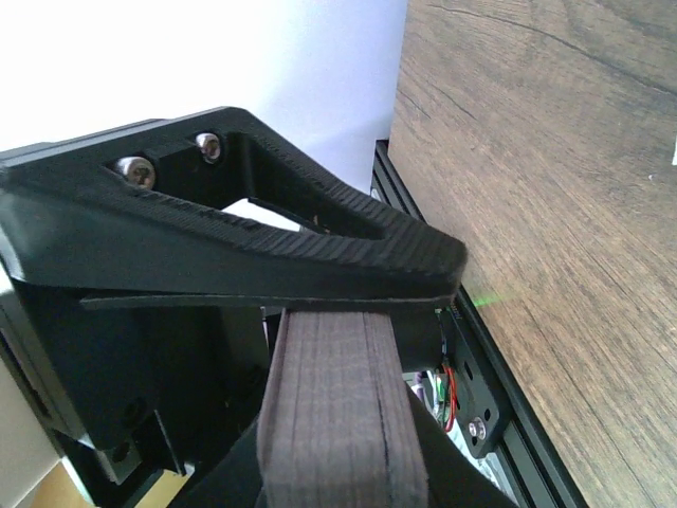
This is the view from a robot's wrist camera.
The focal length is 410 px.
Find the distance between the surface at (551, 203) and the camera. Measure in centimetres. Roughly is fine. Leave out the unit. 22
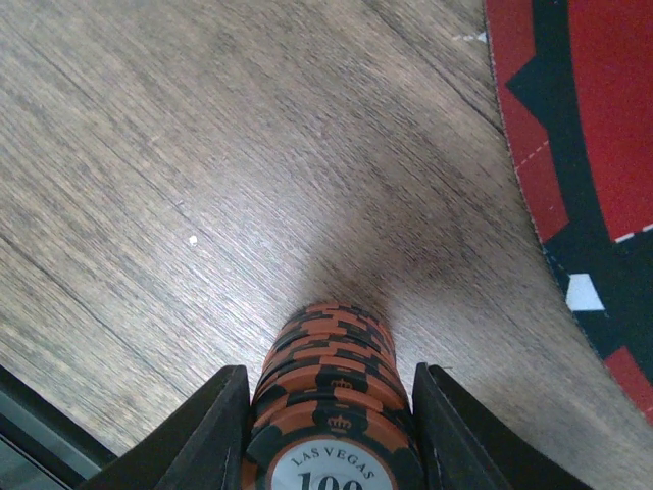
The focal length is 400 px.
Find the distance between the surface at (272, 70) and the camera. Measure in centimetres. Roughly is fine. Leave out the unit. 12
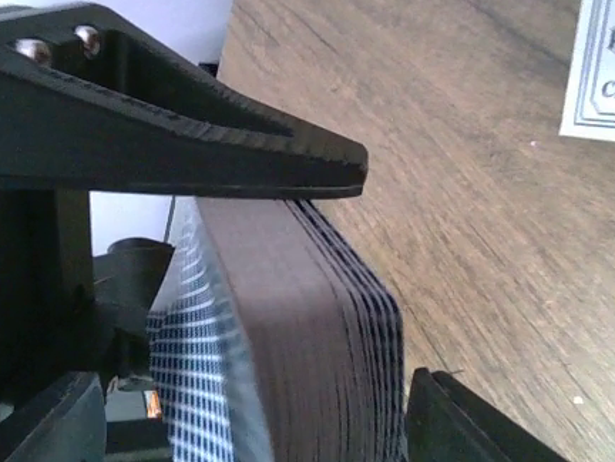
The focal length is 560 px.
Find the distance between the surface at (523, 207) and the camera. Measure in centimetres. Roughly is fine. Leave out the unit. 23
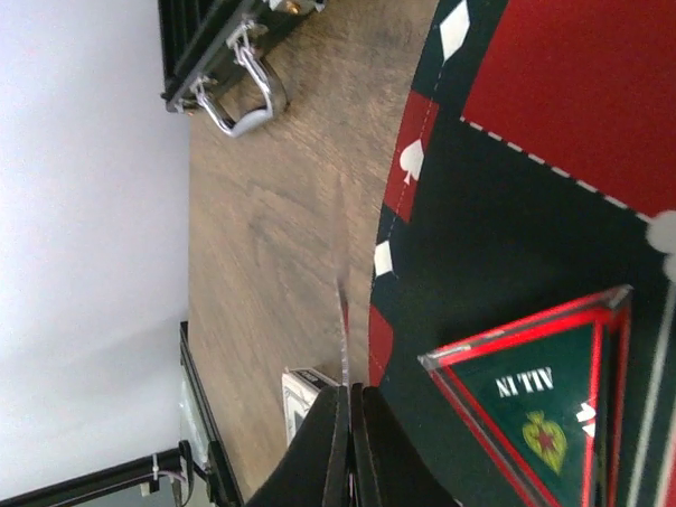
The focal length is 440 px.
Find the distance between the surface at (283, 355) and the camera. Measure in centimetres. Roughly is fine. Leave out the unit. 29
